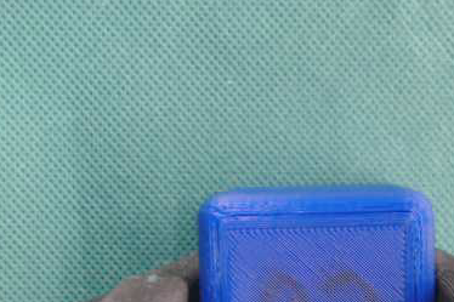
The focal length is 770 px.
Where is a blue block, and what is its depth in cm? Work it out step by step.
Position in the image: (317, 274)
Endpoints: (200, 301), (433, 297)
Apparent size = √((433 - 200)² + (301 - 297)²) = 233 px
Actual size ≈ 3.9 cm
Distance = focal length · actual size / apparent size = 770 · 3.9 / 233 = 12.9 cm
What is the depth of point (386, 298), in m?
0.129
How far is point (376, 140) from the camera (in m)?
0.168
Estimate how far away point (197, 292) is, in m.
0.144
